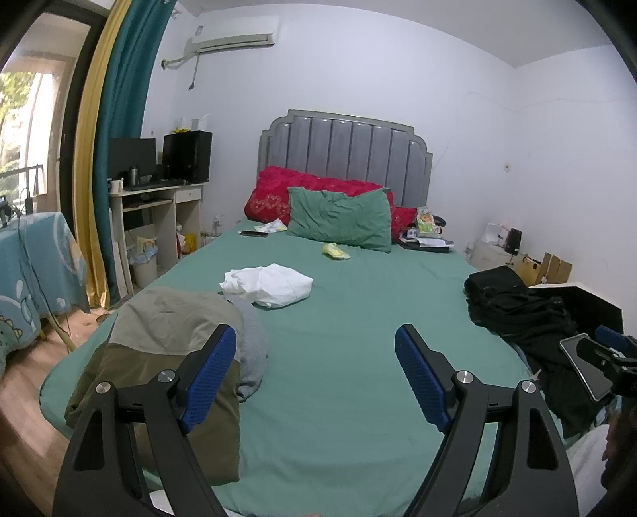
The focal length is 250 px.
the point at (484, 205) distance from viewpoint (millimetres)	2051
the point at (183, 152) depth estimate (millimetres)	1677
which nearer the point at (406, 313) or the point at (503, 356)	point at (503, 356)
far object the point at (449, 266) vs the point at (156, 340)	point at (449, 266)
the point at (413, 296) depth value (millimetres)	863
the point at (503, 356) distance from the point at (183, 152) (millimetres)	2323
